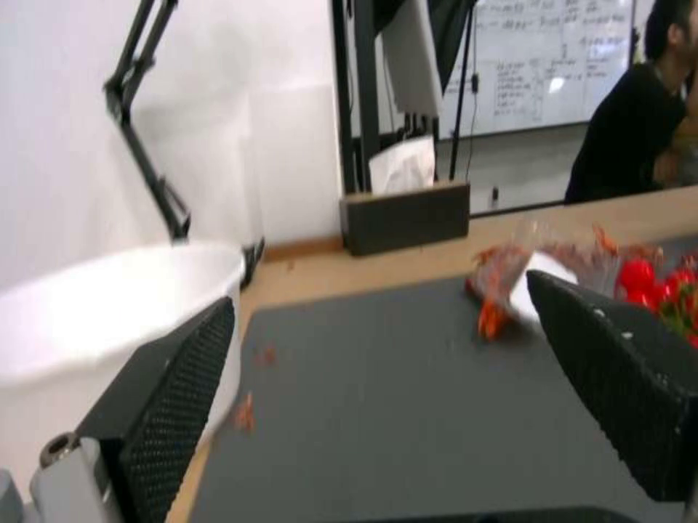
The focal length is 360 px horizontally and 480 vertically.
From the viewpoint of this photo, the spot at column 492, row 402 is 276 millimetres away.
Of the spot at column 503, row 197 and the spot at column 283, row 320, nearest the camera position is the spot at column 283, row 320.
The distance between the lens and the spot at column 175, row 86 is 626 millimetres.
The depth of the spot at column 680, row 88 is 1490 millimetres.
In this photo, of the spot at column 558, row 130 and the spot at column 471, row 392, the one closer to the camera is the spot at column 471, row 392.
The Euclidean distance from the spot at column 558, row 130 to the spot at column 680, row 88 measures 1222 millimetres.
A string stretched from the spot at column 471, row 392 to the spot at column 503, row 197 would measure 2842 millimetres.
